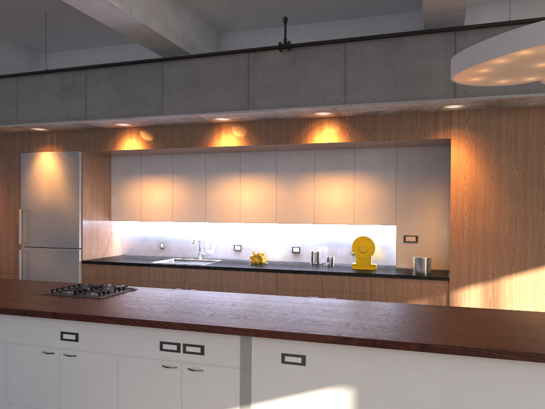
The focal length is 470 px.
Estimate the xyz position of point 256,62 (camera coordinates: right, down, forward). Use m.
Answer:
(-0.37, -1.55, 4.80)

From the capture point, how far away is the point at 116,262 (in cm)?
588

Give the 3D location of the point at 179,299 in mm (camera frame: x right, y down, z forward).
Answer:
(-947, 703, 3936)

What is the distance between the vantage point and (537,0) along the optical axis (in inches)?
197

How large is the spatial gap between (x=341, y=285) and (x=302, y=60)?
2352 millimetres

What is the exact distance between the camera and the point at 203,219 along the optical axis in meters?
6.14

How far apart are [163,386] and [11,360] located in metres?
1.35

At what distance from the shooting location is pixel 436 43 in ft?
14.1

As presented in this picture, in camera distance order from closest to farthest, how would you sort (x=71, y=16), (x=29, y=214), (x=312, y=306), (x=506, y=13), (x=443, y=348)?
(x=443, y=348)
(x=312, y=306)
(x=506, y=13)
(x=71, y=16)
(x=29, y=214)

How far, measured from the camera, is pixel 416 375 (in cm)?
280

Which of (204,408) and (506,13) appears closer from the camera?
(204,408)

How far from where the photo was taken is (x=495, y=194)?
4.61m

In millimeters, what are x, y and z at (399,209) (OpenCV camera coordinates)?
(1234, -60, 5416)

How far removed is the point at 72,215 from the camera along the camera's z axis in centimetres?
601

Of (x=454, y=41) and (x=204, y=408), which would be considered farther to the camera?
(x=454, y=41)

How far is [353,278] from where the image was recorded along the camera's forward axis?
5.03 metres

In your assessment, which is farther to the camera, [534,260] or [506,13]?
[506,13]

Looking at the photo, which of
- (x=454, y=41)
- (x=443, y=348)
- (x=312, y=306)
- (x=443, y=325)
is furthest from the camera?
(x=454, y=41)

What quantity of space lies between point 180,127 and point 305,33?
1.89 metres

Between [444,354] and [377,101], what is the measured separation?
2.54 metres

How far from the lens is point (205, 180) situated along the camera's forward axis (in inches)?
241

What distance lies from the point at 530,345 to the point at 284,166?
3.73 m

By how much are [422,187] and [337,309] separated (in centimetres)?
235
